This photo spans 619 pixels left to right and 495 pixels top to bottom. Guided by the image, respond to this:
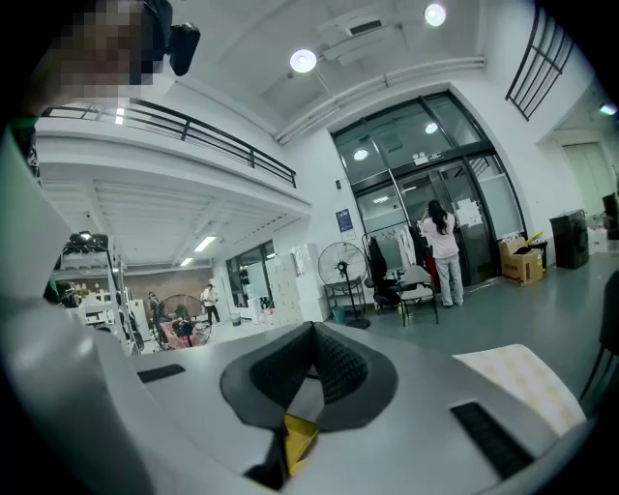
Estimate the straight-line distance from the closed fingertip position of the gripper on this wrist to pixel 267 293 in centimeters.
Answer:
534.5

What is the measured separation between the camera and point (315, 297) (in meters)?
3.088

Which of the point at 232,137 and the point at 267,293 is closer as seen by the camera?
the point at 232,137

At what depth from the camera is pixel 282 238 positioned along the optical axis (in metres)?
4.142

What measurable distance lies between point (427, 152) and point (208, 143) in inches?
181.45

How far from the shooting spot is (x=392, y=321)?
7.252ft

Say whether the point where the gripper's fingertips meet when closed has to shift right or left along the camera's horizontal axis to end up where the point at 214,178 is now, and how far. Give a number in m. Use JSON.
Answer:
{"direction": "left", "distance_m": 1.352}

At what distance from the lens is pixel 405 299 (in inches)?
74.93

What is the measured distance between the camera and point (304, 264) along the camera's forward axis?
11.116 ft

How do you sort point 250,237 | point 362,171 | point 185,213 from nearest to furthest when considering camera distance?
point 185,213 → point 362,171 → point 250,237

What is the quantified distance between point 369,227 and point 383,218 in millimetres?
375

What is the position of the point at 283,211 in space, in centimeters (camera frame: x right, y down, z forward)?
(-62.7, -83.2, 306.3)

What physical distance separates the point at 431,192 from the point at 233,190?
3.888 metres

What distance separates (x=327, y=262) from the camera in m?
2.607

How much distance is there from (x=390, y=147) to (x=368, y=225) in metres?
2.143

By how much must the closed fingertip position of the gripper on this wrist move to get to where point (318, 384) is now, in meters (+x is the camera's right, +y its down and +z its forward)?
(0.026, 0.399, 0.279)

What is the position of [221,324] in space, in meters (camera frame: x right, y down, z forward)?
(-3.645, 2.999, 4.929)

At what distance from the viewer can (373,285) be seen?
280.9cm

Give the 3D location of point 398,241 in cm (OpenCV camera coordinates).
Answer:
(161.3, -15.9, 250.4)

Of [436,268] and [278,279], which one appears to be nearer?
[436,268]

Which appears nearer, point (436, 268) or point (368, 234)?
point (436, 268)

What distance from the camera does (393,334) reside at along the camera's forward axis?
180.3cm

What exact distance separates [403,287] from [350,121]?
14.854 feet

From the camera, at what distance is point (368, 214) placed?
10.956 ft

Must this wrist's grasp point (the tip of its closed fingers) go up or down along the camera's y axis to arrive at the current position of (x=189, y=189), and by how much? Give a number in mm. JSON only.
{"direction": "up", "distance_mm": 863}

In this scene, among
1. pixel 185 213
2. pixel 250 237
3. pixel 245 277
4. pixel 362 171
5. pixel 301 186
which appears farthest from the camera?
pixel 245 277

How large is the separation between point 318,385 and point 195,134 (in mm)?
3347
